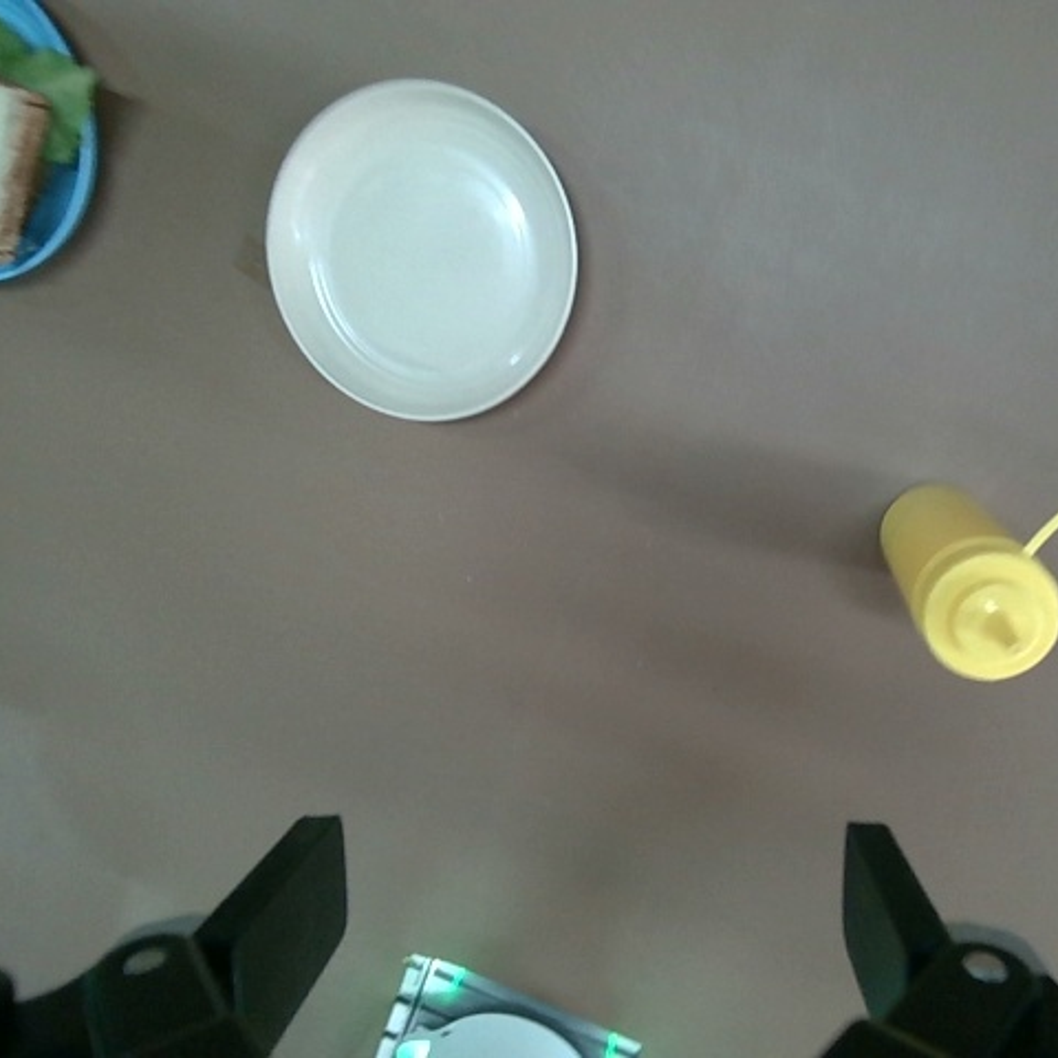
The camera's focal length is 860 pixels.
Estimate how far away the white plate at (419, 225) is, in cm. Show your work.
Real size ~ 20.4 cm
Edge pixels: (422, 80), (422, 419)
Size in pixels = 419 - 80 = 339 px
Distance = focal length * real size / size in pixels = 860 * 20.4 / 339 = 51.8 cm
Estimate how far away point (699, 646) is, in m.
0.584
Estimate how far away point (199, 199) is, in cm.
55.6
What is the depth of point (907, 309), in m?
0.514
